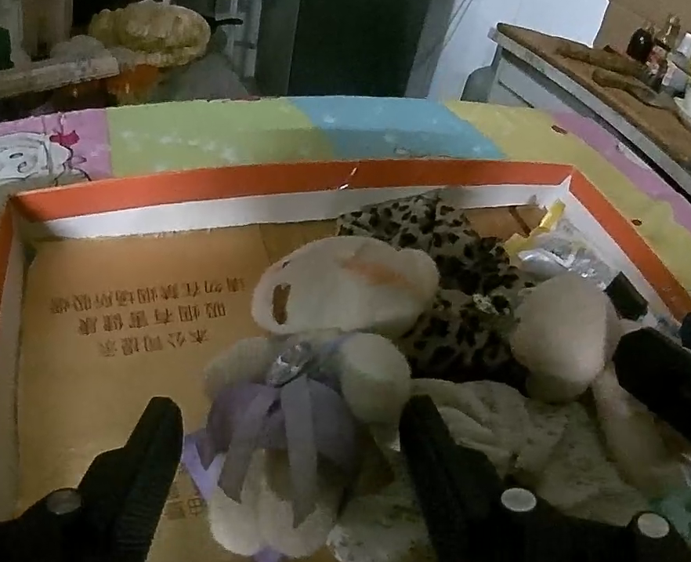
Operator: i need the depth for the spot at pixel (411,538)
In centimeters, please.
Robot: 10.2
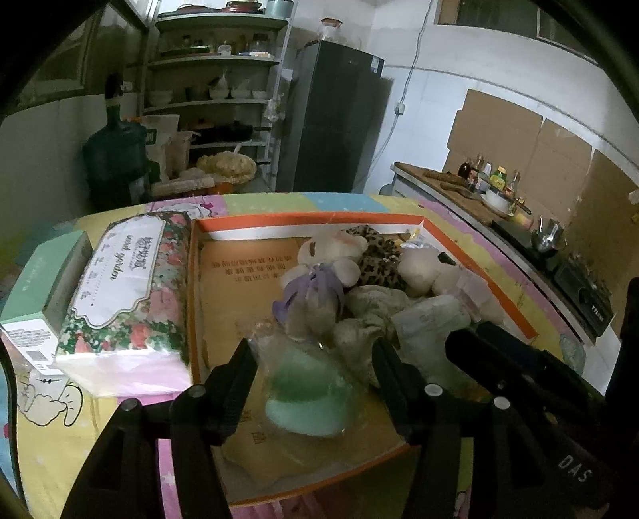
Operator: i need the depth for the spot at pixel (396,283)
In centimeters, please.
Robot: 19.8
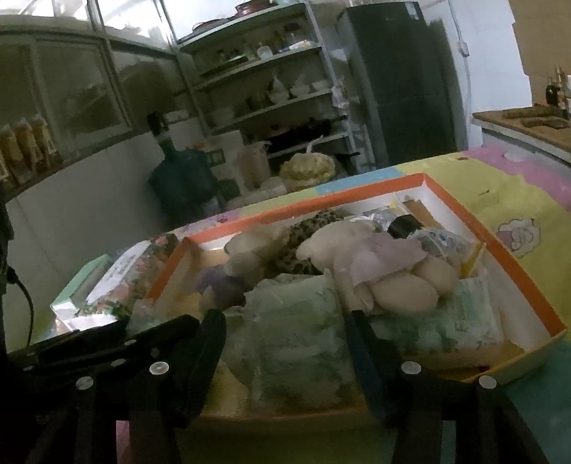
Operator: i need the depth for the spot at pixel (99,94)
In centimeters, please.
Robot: 87.6
